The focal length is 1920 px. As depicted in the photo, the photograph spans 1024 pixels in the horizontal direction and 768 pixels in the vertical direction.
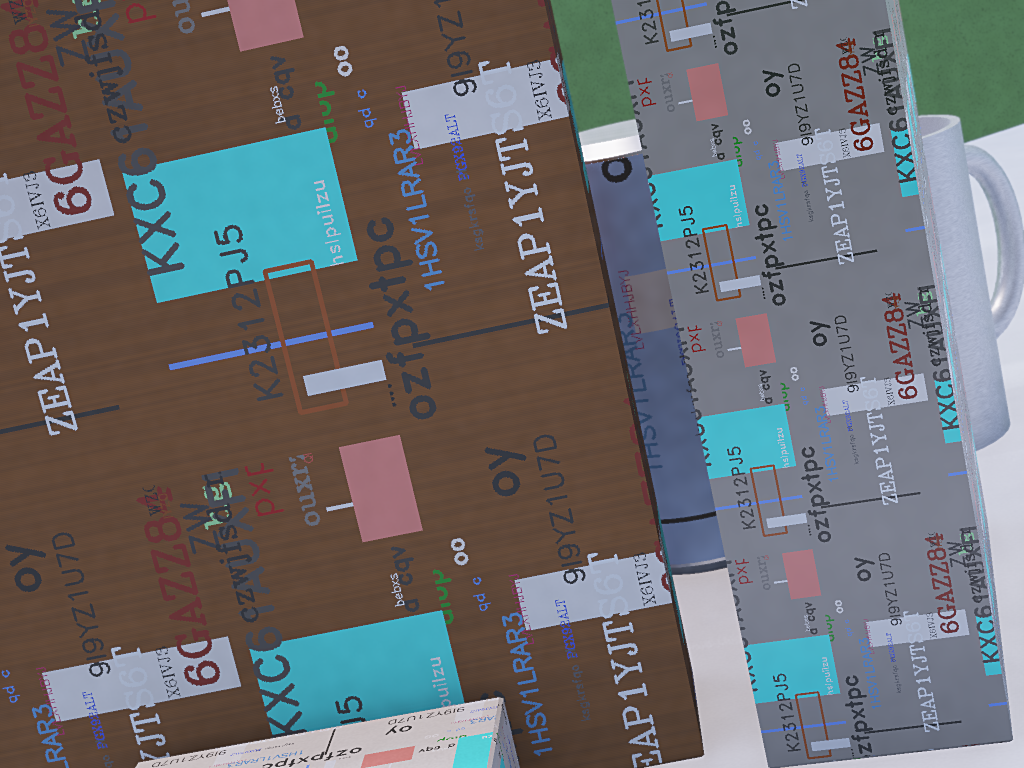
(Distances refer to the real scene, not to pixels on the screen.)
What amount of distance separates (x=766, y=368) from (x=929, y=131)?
0.891 feet

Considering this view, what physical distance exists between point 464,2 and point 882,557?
6.01 inches

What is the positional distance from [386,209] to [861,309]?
0.351 ft

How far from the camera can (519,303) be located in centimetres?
43.3

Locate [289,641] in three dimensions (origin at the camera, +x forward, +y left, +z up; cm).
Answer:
(45.5, 5.3, -6.1)

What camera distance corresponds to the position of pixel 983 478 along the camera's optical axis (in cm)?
61.0

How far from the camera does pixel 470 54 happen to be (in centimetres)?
42.1

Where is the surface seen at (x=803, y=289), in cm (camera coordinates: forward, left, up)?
(41.2, -6.3, 2.0)

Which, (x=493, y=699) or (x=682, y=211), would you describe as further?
(x=493, y=699)

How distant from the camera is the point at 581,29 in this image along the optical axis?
4042 mm

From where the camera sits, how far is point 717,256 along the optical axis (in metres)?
0.414

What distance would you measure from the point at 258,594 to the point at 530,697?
0.226ft

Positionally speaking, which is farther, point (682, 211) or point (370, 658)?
point (370, 658)

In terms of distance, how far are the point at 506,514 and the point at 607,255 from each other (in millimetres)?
135

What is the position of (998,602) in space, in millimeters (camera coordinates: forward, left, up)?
(510, -129, -58)

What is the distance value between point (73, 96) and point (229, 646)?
0.437ft

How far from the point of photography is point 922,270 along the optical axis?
15.99 inches

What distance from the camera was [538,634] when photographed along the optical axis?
45.2cm

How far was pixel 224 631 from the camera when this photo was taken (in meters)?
0.455

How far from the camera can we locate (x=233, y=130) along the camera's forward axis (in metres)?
0.427

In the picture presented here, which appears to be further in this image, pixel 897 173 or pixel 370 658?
pixel 370 658
